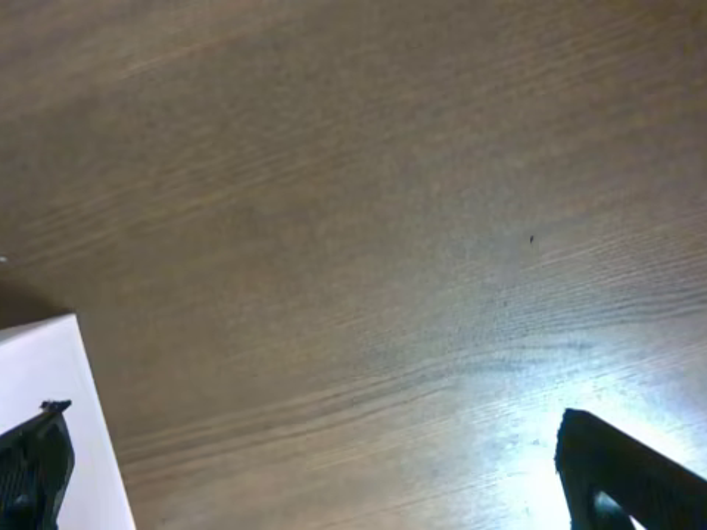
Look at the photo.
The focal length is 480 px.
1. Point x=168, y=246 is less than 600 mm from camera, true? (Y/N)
Y
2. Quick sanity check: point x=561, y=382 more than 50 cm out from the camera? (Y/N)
N
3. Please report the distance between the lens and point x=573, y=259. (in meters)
Looks like 0.337 m.
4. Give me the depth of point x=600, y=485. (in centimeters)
Point x=600, y=485 sits about 8.5 cm away.
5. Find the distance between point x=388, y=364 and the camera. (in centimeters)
Estimated at 33.5 cm.
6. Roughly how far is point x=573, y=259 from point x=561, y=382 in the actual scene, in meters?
About 0.085 m, straight-line.
